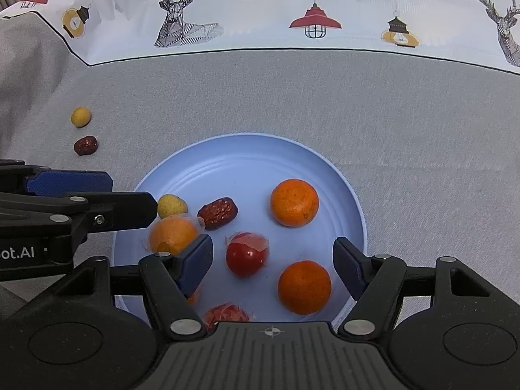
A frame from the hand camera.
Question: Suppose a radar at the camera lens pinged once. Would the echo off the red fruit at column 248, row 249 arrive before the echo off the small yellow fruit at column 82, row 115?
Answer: yes

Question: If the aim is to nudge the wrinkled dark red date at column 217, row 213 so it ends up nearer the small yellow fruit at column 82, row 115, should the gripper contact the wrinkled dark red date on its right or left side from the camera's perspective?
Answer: right

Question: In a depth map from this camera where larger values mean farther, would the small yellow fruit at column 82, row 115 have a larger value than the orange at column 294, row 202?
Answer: yes

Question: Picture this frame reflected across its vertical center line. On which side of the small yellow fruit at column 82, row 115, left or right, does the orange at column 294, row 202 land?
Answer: left

